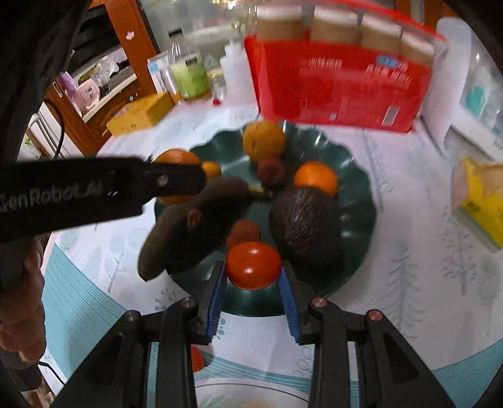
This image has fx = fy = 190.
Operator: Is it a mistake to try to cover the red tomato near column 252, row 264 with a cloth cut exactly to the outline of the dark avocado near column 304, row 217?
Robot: No.
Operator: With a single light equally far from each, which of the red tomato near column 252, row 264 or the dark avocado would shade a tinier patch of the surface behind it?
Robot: The red tomato.
